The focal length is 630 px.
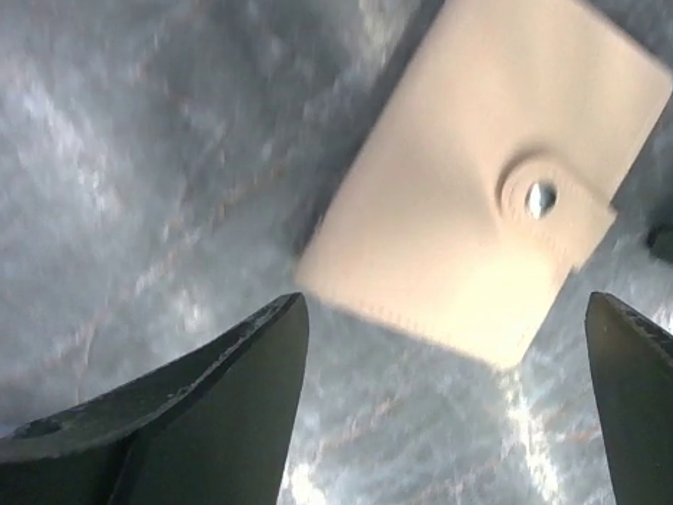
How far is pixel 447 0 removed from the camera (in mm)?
154

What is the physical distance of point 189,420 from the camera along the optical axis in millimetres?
87

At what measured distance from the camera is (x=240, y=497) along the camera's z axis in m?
0.11

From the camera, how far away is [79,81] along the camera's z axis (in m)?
0.16

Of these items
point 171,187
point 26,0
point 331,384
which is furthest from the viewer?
point 331,384

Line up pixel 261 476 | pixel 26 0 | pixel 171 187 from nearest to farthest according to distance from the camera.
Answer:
pixel 261 476
pixel 26 0
pixel 171 187

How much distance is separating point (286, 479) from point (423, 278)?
95 mm

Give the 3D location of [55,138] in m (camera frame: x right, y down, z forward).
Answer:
(-0.067, -0.028, 0.166)

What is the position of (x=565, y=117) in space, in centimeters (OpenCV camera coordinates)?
(6.4, -3.8, 16.5)

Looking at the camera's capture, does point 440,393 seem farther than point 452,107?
Yes

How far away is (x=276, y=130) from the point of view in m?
0.17

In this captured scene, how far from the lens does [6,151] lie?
166mm

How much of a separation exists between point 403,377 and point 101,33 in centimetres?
13.5

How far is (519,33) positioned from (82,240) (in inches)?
4.98

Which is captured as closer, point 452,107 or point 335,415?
point 452,107

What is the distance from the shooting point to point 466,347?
0.19 meters

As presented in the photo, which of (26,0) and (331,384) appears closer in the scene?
(26,0)

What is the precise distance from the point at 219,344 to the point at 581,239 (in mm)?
115

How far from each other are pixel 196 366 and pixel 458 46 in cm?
9.8

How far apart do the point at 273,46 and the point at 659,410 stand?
0.413ft

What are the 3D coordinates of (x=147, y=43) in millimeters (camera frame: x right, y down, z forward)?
(-45, -51, 160)

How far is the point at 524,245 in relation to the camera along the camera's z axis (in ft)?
0.58

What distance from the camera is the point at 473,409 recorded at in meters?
0.23
